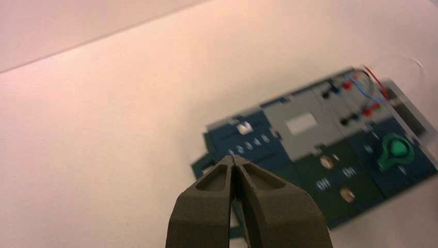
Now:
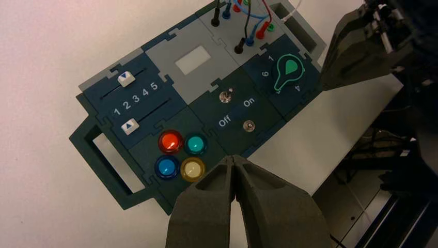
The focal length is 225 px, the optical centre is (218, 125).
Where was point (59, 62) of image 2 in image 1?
[185, 103]
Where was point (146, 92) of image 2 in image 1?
[258, 143]
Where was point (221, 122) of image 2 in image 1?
[320, 184]
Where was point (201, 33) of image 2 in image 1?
[311, 102]
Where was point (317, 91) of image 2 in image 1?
[426, 179]
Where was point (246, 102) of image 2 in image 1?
[346, 171]
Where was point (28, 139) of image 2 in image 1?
[149, 157]
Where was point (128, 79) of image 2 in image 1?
[248, 130]
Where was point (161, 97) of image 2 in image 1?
[270, 149]
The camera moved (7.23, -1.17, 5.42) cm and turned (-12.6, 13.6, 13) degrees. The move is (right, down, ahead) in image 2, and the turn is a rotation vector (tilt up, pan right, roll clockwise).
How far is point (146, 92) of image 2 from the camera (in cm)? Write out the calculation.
Same point in image 1: (258, 143)
Lens distortion: small
Corrected for the turn = (258, 143) rotated by (12.6, -13.6, -13) degrees = (202, 90)
Shift in x = 202 - 146 = 56 px
Pixels from centre = 202 - 218 = -16 px
Depth = (focal length · move right - pixels from centre · move ahead) / shift = (225 · 7.23 - (-16) · 5.42) / 56 = (1626.75 - (-86.72)) / 56 = 1713.47 / 56 = 30.6 cm
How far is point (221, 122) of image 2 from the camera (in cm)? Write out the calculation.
Same point in image 1: (320, 184)
Lens distortion: small
Corrected for the turn = (320, 184) rotated by (12.6, -13.6, -13) degrees = (264, 115)
Shift in x = 264 - 221 = 43 px
Pixels from centre = 264 - 218 = 46 px
Depth = (focal length · move right - pixels from centre · move ahead) / shift = (225 · 7.23 - 46 · 5.42) / 43 = (1626.75 - 249.32) / 43 = 1377.43 / 43 = 32.0 cm
